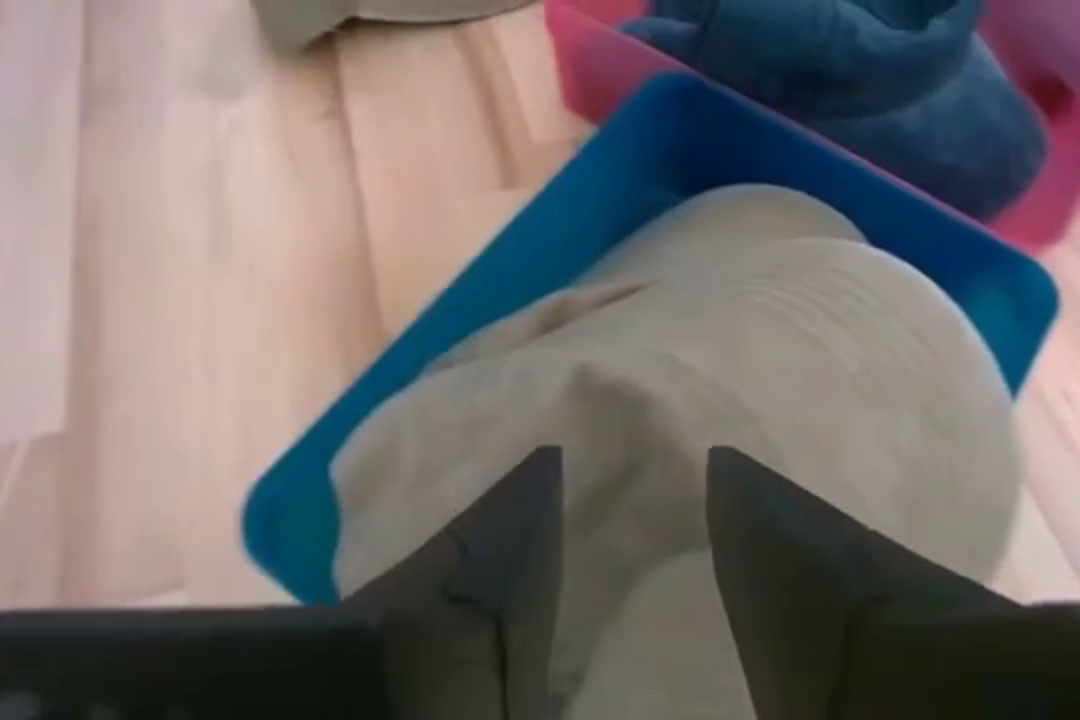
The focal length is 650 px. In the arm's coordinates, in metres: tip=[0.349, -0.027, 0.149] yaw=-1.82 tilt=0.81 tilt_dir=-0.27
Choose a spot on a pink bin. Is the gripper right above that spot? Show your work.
Pink bin: pixel (1075, 47)
Spot straight below the gripper: (600, 591)
Gap right in the image ≈ 0.246 m
Gap up in the image ≈ 0.263 m
Image right, in the arm's axes = (cos(yaw), sin(yaw)) = (cos(-1.82), sin(-1.82)) = (-0.247, -0.969)
Image up, in the arm's axes = (-sin(yaw), cos(yaw)) = (0.969, -0.247)
Move = gap right × image right + gap up × image up = 0.246 × (-0.247, -0.969) + 0.263 × (0.969, -0.247) = (0.194, -0.303) m
New position = tip + move = (0.349, -0.027) + (0.194, -0.303) = (0.543, -0.330) m
Distance to move = √(0.194² + (-0.303)²) = 0.360 m
Lined up (within 0.02 m)? 0.360 ≥ 0.02, so no
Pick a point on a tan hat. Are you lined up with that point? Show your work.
Tan hat: pixel (301, 31)
Spot straight below the gripper: (600, 591)
Gap right in the image ≈ -0.163 m
Gap up in the image ≈ 0.290 m
Image right, in the arm's axes = (cos(yaw), sin(yaw)) = (cos(-1.82), sin(-1.82)) = (-0.247, -0.969)
Image up, in the arm's axes = (-sin(yaw), cos(yaw)) = (0.969, -0.247)
Move = gap right × image right + gap up × image up = -0.163 × (-0.247, -0.969) + 0.290 × (0.969, -0.247) = (0.321, 0.086) m
New position = tip + move = (0.349, -0.027) + (0.321, 0.086) = (0.670, 0.059) m
Distance to move = √(0.321² + 0.086²) = 0.332 m
Lined up (within 0.02 m)? 0.332 ≥ 0.02, so no
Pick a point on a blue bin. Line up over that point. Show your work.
Blue bin: pixel (689, 141)
Spot straight below the gripper: (600, 591)
Gap right in the image ≈ 0.041 m
Gap up in the image ≈ 0.194 m
Image right, in the arm's axes = (cos(yaw), sin(yaw)) = (cos(-1.82), sin(-1.82)) = (-0.247, -0.969)
Image up, in the arm's axes = (-sin(yaw), cos(yaw)) = (0.969, -0.247)
Move = gap right × image right + gap up × image up = 0.041 × (-0.247, -0.969) + 0.194 × (0.969, -0.247) = (0.178, -0.088) m
New position = tip + move = (0.349, -0.027) + (0.178, -0.088) = (0.527, -0.115) m
Distance to move = √(0.178² + (-0.088)²) = 0.199 m
Already lined up (within 0.02 m)? 0.199 ≥ 0.02, so no
